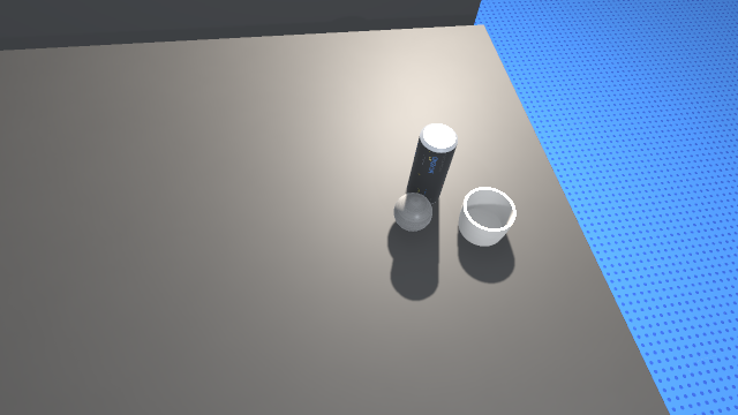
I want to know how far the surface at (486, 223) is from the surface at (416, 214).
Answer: ~5 inches.
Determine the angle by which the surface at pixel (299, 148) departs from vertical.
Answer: ~90 deg.
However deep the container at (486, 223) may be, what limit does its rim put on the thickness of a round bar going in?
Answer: ~3 inches.
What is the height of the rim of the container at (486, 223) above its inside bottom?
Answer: ~2 inches.
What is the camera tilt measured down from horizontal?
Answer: ~56 deg.
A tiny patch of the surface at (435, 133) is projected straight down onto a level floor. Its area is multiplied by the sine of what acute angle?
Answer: ~90 deg.
